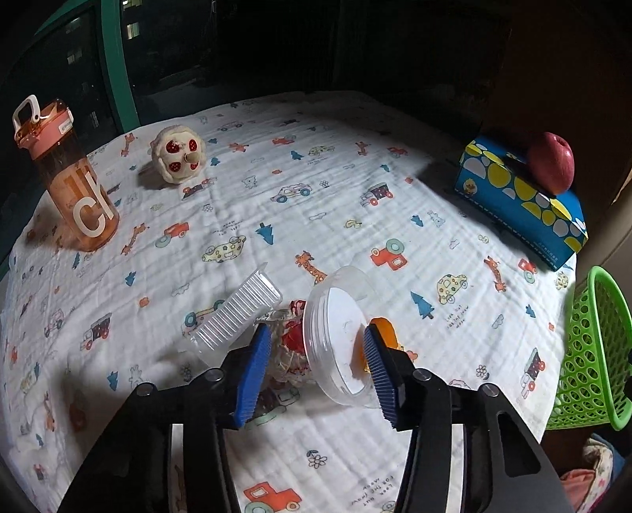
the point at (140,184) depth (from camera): 31.2 cm.
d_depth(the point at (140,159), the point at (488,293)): 13.6 cm.
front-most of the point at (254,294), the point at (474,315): The point at (254,294).
